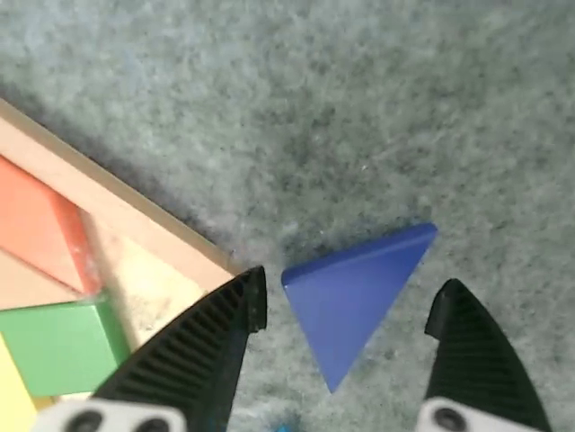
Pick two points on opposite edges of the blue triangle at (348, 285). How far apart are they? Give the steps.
True size ≈ 2.8 cm
Opposite edges: (312, 261), (387, 311)
Size in pixels = √((387 - 312)² + (311 - 261)²) = 90 px
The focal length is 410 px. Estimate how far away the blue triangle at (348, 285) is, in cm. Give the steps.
Distance = focal length × true size / size in pixels = 410 × 2.8 / 90 = 12.8 cm
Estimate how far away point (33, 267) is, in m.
0.124
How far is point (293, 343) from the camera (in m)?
0.140
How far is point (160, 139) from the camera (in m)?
0.117
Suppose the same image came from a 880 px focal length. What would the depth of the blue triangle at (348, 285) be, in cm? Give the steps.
Distance = focal length × true size / size in pixels = 880 × 2.8 / 90 = 27.4 cm
